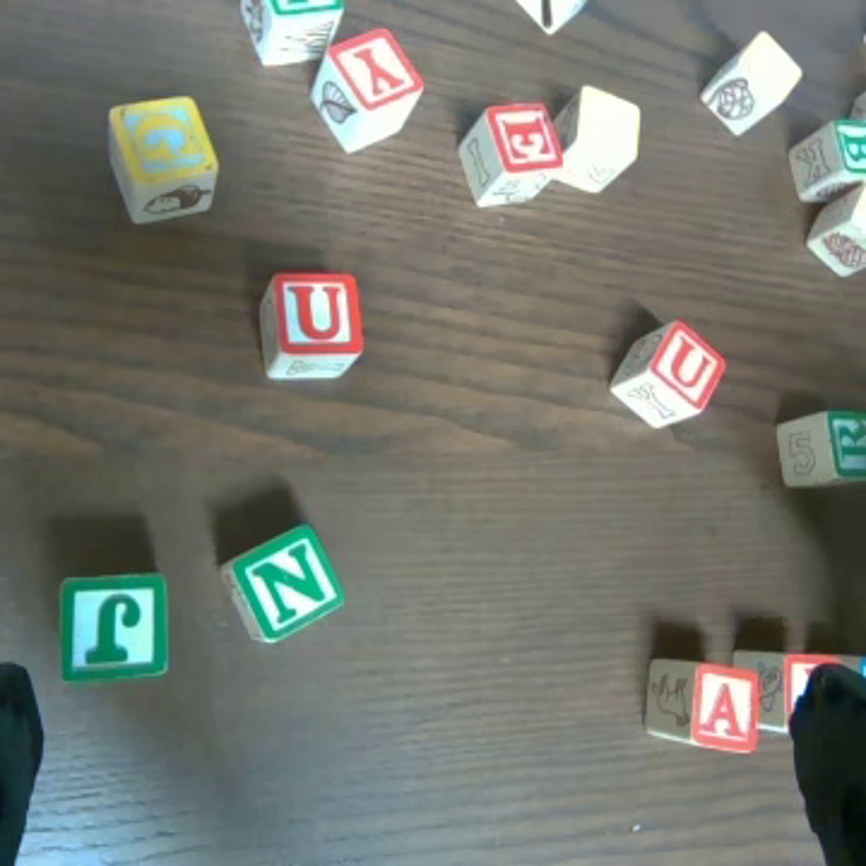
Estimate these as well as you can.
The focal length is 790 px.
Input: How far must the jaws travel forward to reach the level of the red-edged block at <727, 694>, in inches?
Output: 6.1 in
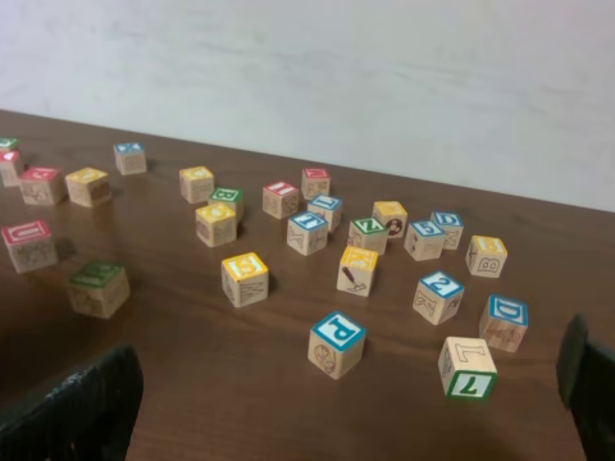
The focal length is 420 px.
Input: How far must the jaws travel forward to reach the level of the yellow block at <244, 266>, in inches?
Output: 9.0 in
